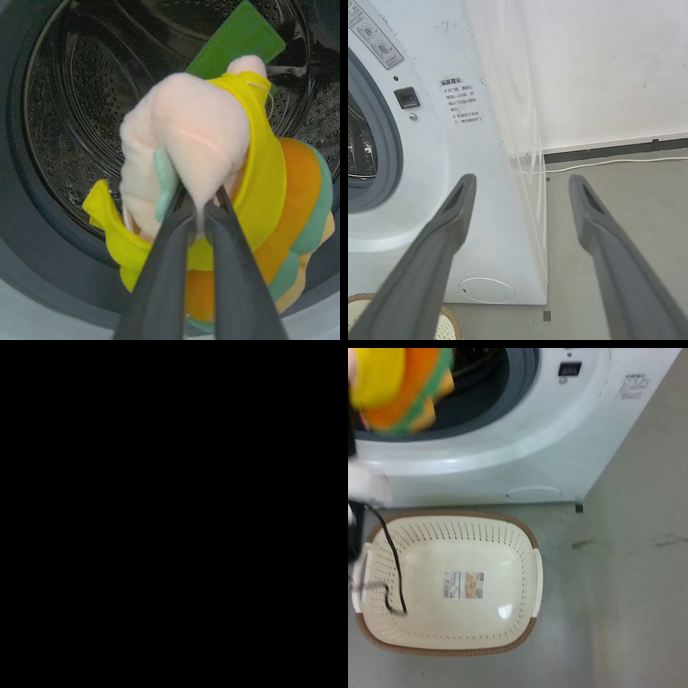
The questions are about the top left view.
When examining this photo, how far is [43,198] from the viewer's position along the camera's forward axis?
0.737 ft

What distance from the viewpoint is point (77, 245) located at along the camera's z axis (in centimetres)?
24.2

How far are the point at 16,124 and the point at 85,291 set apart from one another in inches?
5.89

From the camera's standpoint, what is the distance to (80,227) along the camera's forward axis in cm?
26.5

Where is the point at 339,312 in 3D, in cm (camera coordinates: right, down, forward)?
(16.8, 14.4, 20.6)

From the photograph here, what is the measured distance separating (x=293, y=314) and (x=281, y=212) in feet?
0.53

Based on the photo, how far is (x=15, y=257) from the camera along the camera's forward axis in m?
0.18

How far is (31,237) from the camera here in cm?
19.5

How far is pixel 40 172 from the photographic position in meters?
0.23

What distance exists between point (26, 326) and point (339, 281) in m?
0.28

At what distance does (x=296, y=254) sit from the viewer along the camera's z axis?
124mm

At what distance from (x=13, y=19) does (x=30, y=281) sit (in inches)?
6.79

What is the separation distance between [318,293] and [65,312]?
218 mm

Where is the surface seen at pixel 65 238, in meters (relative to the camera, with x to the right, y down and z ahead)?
(-0.099, 0.066, 0.236)

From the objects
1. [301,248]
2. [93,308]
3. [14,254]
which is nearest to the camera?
[301,248]

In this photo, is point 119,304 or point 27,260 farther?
point 119,304

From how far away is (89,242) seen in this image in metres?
0.26

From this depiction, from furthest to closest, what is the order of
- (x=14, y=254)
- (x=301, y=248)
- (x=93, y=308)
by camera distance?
(x=93, y=308) > (x=14, y=254) > (x=301, y=248)

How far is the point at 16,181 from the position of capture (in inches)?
7.58

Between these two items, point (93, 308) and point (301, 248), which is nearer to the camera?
point (301, 248)

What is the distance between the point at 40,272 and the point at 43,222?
41 mm

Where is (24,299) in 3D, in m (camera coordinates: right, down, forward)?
(-0.113, 0.101, 0.194)

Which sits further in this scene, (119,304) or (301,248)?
(119,304)
